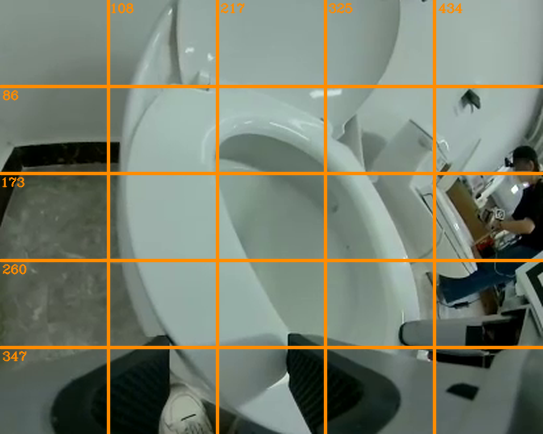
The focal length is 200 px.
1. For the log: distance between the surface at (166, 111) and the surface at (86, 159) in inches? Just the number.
25.0
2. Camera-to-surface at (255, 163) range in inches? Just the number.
13.7
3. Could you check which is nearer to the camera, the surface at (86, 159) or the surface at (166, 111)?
surface at (166, 111)
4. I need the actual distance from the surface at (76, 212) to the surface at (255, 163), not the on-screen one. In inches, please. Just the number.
21.2
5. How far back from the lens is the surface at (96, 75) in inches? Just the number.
14.1
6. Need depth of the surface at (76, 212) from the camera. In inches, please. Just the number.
16.1
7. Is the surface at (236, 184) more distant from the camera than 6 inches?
yes
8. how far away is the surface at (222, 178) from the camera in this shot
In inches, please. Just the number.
13.3
